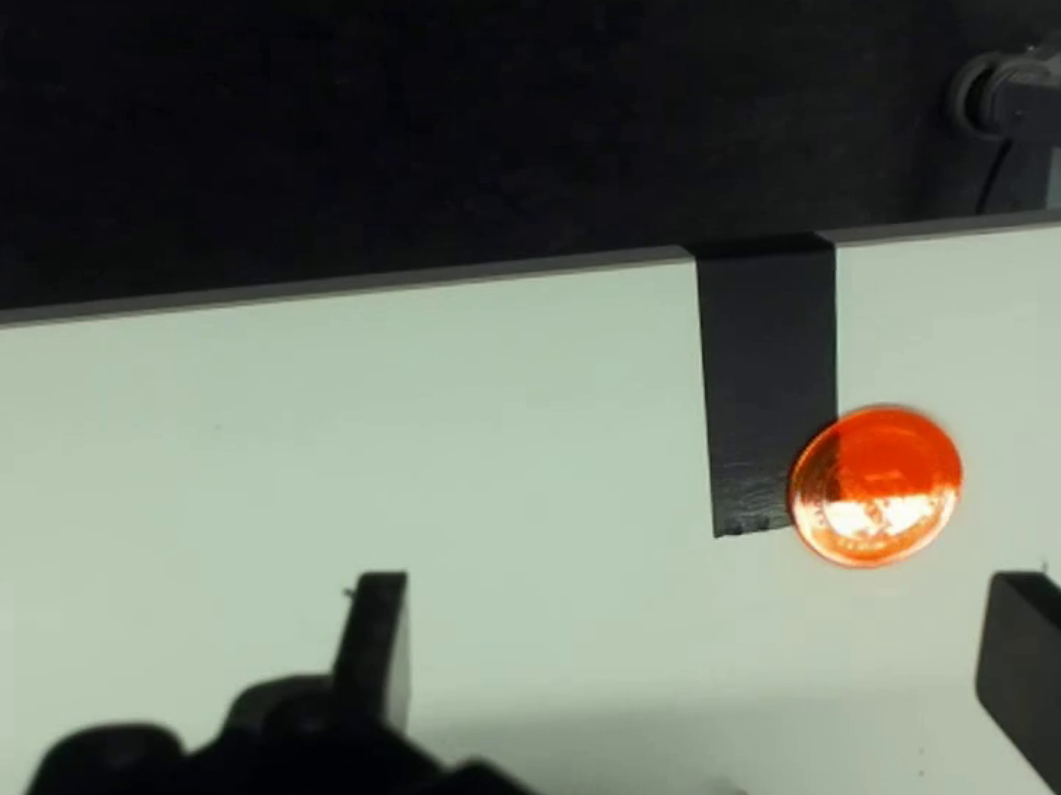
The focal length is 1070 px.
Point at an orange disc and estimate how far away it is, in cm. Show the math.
Position in the image: (877, 477)
Endpoints: (813, 549), (936, 425)
Size in pixels = sqrt((936 - 813)^2 + (549 - 425)^2) = 175 px
Real size: about 6.7 cm
Depth = focal length * real size / size in pixels = 1070 * 6.7 / 175 = 41.0 cm
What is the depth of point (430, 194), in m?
1.142
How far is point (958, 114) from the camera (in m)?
1.093
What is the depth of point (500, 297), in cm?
38.0
